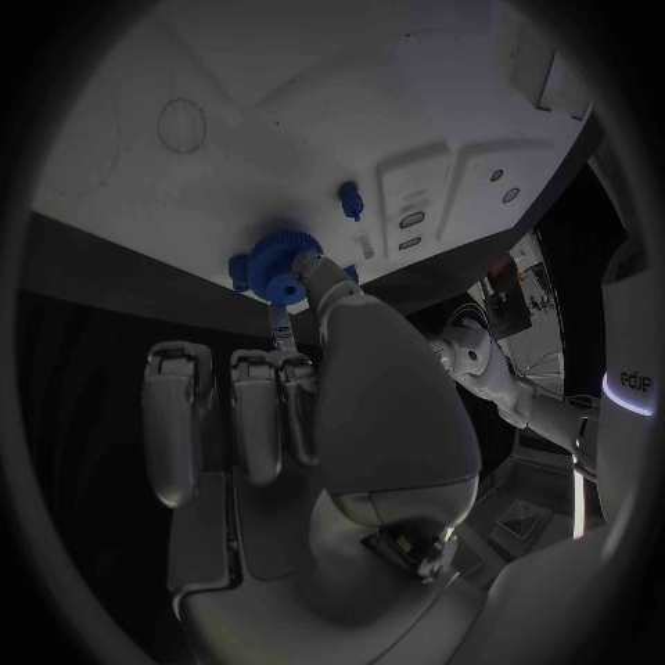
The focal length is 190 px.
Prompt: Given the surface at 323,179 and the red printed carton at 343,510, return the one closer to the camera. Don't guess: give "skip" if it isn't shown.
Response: skip

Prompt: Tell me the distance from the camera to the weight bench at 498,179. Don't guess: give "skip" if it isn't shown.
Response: skip

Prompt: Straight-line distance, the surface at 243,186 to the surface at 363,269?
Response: 17.3cm

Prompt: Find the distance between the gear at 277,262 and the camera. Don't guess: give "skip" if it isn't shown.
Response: 13.1cm

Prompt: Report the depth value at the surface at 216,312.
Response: 22.9cm

